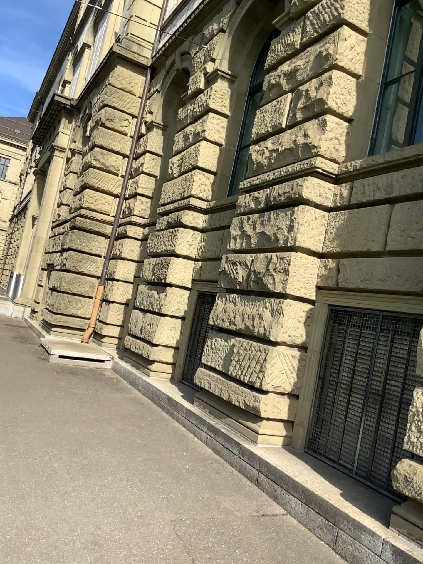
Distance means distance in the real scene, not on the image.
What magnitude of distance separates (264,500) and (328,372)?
1.57m

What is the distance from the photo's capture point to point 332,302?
4895mm

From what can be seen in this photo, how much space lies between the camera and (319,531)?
3.51 metres

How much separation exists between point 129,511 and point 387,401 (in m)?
2.38

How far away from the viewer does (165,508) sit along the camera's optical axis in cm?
347

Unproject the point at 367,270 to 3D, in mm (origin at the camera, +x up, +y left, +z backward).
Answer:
(46, -1487, -4445)

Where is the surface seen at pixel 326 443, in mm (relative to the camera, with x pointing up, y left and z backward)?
(-1695, -1171, -4770)

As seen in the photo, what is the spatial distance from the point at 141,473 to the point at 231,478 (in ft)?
2.72

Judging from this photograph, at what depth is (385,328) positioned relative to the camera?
434 centimetres

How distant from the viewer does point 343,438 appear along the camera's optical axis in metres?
4.56

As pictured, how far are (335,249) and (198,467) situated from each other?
2557mm

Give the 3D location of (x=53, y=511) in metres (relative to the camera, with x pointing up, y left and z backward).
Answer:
(-1.58, 1.06, -3.15)

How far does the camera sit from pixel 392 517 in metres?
3.22

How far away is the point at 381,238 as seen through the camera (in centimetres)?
438

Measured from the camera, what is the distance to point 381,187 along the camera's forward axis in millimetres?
4496

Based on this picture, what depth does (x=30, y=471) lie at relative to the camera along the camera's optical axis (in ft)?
12.0
